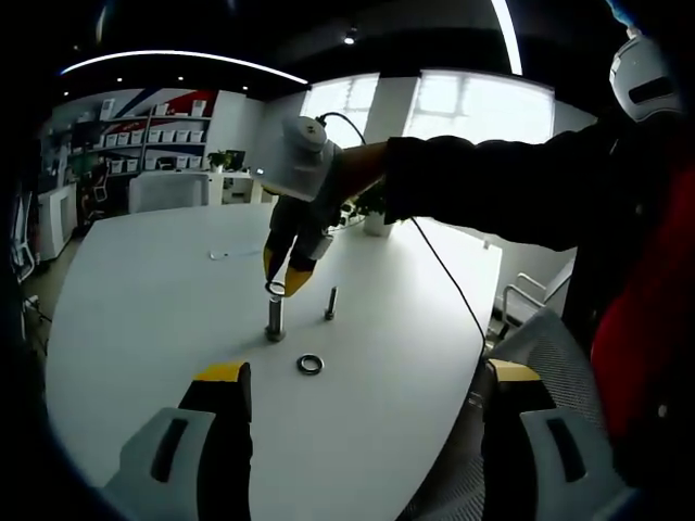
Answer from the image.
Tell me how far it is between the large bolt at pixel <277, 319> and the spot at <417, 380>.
approximately 22.3 centimetres

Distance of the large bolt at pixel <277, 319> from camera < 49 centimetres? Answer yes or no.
yes

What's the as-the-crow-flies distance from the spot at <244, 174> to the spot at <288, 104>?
approximately 266.2 centimetres

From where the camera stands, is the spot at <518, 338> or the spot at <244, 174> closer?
the spot at <518, 338>

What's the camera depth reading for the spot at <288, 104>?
approximately 395.1 centimetres

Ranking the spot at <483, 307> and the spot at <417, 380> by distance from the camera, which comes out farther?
the spot at <483, 307>

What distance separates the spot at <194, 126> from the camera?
approximately 304.9 centimetres

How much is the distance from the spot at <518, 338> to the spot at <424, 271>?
approximately 47.0 centimetres

